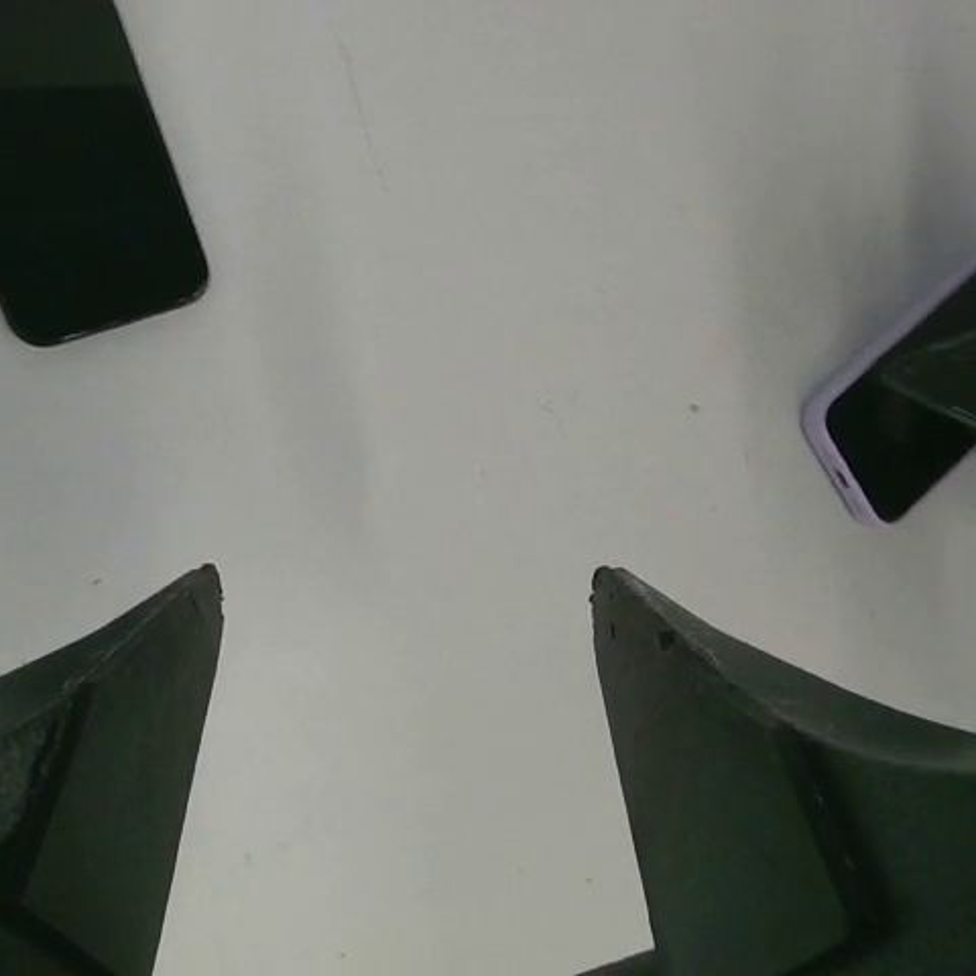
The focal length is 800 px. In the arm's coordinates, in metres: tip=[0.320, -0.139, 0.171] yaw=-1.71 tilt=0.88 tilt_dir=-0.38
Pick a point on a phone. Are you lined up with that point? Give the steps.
Phone: pixel (29, 92)
Spot straight below the gripper: (294, 525)
Error right in the image: about -0.089 m
Error up in the image: about 0.147 m
Image right, in the arm's axes = (cos(yaw), sin(yaw)) = (cos(-1.71), sin(-1.71)) = (-0.139, -0.990)
Image up, in the arm's axes = (-sin(yaw), cos(yaw)) = (0.990, -0.139)
Move = error right * image right + error up * image up = -0.089 * (-0.139, -0.990) + 0.147 * (0.990, -0.139) = (0.158, 0.068) m
Goal = tip + move = (0.320, -0.139) + (0.158, 0.068) = (0.478, -0.071) m
Distance to move = sqrt(0.158^2 + 0.068^2) = 0.172 m
Lined up (within 0.02 m)? 0.172 >= 0.02, so no
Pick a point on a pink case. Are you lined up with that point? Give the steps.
Pink case: pixel (816, 411)
Spot straight below the gripper: (294, 525)
Error right in the image: about 0.238 m
Error up in the image: about 0.046 m
Image right, in the arm's axes = (cos(yaw), sin(yaw)) = (cos(-1.71), sin(-1.71)) = (-0.139, -0.990)
Image up, in the arm's axes = (-sin(yaw), cos(yaw)) = (0.990, -0.139)
Move = error right * image right + error up * image up = 0.238 * (-0.139, -0.990) + 0.046 * (0.990, -0.139) = (0.012, -0.242) m
Goal = tip + move = (0.320, -0.139) + (0.012, -0.242) = (0.332, -0.381) m
Distance to move = sqrt(0.012^2 + (-0.242)^2) = 0.242 m
Lined up (within 0.02 m)? 0.242 >= 0.02, so no
